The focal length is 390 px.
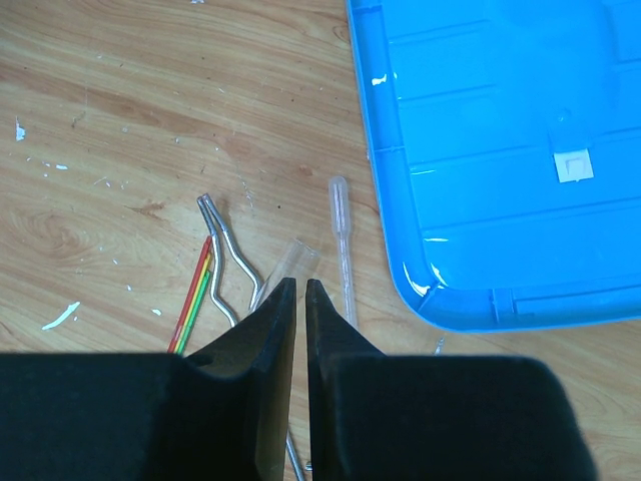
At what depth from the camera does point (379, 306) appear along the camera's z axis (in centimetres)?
25.4

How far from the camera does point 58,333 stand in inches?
10.80

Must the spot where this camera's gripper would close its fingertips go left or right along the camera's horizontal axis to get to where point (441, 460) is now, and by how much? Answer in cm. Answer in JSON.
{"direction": "right", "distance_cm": 1.6}

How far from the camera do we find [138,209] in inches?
10.66

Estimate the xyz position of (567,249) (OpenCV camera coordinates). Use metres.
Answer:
(0.153, 0.007, 0.236)

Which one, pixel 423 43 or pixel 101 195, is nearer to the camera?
pixel 423 43

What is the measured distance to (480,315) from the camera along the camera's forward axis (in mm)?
242

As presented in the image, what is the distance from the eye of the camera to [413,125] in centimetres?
24.8

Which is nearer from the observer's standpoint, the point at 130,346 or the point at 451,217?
the point at 451,217

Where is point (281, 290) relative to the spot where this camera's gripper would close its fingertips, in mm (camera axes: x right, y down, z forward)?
(-5, -2, -20)

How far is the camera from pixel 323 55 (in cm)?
26.1

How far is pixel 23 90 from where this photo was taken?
281 mm

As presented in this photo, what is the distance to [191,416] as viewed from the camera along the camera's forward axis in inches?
1.66

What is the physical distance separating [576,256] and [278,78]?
221mm

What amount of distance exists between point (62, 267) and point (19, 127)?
0.11 metres

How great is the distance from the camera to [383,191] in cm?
25.0

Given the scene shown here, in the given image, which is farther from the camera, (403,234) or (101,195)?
(101,195)

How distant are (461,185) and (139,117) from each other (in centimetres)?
22.3

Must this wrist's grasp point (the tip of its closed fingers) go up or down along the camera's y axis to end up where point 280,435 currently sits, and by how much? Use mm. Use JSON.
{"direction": "down", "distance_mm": 35}

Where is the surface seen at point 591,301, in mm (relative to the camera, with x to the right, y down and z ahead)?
(167, 38, 235)

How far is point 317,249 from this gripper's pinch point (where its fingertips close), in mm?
110

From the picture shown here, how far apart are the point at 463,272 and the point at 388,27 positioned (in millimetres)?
165

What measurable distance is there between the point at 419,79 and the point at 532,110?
7.2cm

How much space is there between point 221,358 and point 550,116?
0.823 ft

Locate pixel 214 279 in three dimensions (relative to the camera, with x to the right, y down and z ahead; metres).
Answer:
(-0.069, 0.028, 0.262)
